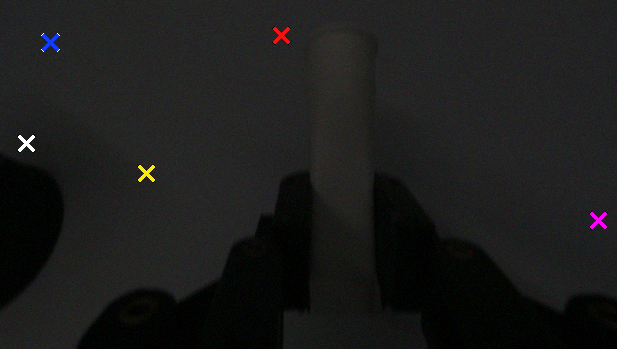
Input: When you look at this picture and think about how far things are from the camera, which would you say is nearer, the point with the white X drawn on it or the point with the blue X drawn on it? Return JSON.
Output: {"estimate": "point with the white X drawn on it"}
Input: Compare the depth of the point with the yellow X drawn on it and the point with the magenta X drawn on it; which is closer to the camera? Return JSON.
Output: {"estimate": "point with the magenta X drawn on it"}
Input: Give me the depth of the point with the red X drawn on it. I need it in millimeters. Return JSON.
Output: {"estimate_mm": 191}
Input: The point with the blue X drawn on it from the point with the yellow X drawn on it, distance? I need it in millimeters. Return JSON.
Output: {"estimate_mm": 143}
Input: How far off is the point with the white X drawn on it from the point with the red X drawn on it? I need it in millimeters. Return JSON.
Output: {"estimate_mm": 163}
